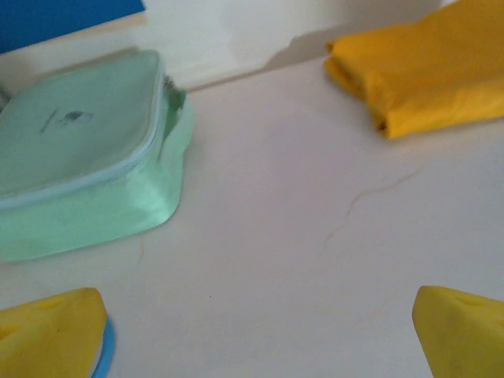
What is the up/down distance the TCP must travel in the tool frame to align with the yellow cloth seen at (x=428, y=75)?
Should be 34 mm up.
The mint-green case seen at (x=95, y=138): nearer than 600 mm to the end effector's fingertips? Write 1 for yes and 0 for no.
1
how far do the fingers have to go forward to get to the yellow cloth seen at (x=428, y=75)
Looks like 335 mm.
